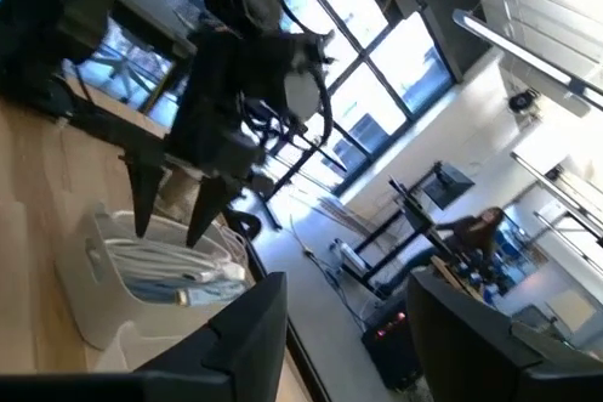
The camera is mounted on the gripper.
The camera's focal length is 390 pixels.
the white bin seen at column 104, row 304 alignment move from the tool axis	0.204m to the left and 0.142m down
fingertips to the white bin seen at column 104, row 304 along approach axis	0.212m
